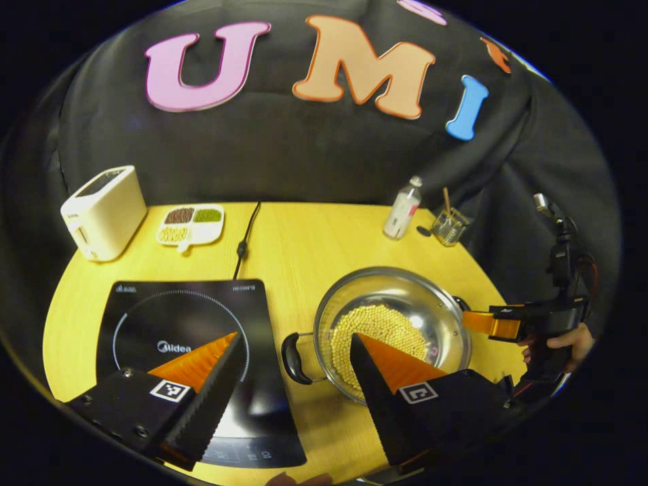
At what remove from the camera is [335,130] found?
1.467 ft

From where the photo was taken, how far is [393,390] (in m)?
0.072

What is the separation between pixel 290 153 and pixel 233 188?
0.593ft

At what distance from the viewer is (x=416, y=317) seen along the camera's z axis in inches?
11.92

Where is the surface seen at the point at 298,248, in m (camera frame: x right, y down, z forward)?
(-0.051, 0.012, 0.443)

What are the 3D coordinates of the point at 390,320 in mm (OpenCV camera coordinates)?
(103, 131, 298)

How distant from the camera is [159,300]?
236 mm

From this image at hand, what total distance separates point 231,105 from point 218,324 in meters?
0.478

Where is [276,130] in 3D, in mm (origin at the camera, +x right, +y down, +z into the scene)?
(-100, -290, 422)

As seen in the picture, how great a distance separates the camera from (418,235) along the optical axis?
0.583 meters

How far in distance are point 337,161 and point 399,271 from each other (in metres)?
0.355

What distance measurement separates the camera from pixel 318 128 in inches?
17.23

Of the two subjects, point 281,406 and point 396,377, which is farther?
point 281,406

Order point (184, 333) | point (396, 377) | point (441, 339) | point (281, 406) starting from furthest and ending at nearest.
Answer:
point (441, 339)
point (184, 333)
point (281, 406)
point (396, 377)

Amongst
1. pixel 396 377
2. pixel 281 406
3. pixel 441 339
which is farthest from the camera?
pixel 441 339

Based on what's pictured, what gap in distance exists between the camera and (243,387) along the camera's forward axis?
172mm

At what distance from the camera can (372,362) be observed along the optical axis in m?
0.105

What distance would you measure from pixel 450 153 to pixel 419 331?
582 mm

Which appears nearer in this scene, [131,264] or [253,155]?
[131,264]

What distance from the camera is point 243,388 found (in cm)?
17.1

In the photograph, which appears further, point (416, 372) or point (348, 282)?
point (348, 282)

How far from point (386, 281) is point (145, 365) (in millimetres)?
359

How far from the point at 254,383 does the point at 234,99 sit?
0.560m
